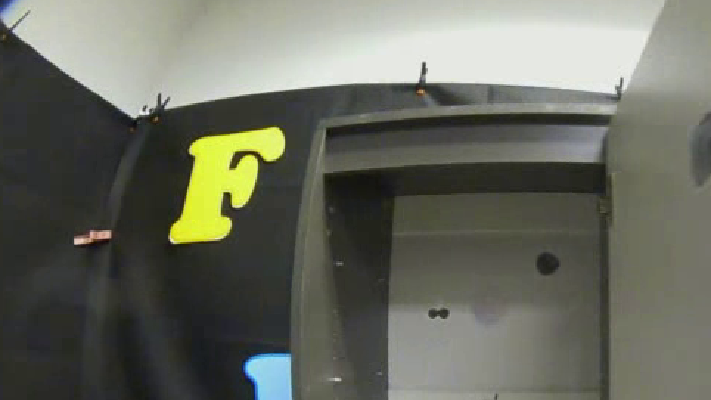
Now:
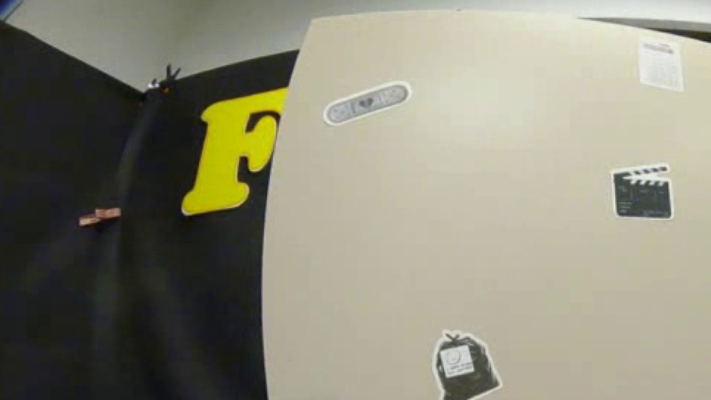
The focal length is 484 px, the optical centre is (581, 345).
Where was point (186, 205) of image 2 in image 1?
[173, 234]
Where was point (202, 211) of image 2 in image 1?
[188, 241]
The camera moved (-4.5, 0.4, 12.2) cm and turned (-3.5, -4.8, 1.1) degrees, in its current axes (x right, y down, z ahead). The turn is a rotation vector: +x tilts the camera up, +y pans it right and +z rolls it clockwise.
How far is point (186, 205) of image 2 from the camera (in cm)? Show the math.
Same point in image 1: (173, 234)
Lens distortion: too large to triangulate
Depth ≈ 67.9 cm
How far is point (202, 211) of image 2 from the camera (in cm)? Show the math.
Same point in image 1: (188, 241)
Lens distortion: too large to triangulate
Depth ≈ 68.8 cm
